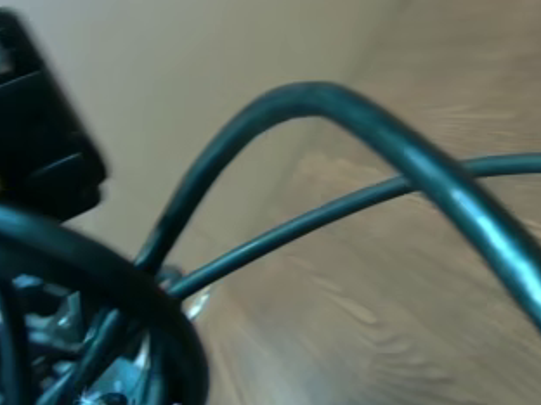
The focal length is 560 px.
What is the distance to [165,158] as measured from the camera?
97.2 cm

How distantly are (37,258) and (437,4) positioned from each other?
0.956 m

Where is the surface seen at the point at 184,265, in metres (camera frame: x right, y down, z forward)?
(-0.143, 0.111, 1.017)

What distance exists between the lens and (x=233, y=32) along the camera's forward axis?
96.6cm

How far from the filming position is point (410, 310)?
1.870ft

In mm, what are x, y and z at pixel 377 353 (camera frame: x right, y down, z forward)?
(112, 159, 577)

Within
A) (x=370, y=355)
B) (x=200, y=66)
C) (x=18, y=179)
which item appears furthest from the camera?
(x=200, y=66)

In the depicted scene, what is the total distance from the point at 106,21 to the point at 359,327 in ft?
1.992

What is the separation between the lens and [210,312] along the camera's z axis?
0.977 m

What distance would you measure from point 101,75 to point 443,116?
1.721ft

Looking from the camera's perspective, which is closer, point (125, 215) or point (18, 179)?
point (18, 179)

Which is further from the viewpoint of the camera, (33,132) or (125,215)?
(125,215)

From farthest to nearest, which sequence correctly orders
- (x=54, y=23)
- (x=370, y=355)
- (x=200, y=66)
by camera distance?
(x=200, y=66)
(x=54, y=23)
(x=370, y=355)

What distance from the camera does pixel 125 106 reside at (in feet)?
3.079

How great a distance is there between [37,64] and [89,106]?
75.8 centimetres

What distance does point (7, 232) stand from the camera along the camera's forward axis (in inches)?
3.72

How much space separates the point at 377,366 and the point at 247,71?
23.25 inches

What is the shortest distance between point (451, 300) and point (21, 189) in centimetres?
43.1

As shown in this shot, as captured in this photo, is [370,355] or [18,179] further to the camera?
[370,355]

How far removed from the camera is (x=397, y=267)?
0.625 meters

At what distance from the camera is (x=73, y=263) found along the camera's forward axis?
9.4 cm

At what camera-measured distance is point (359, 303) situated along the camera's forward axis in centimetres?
64.7

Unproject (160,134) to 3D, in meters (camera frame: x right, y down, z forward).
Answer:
(-0.172, -0.110, 0.961)
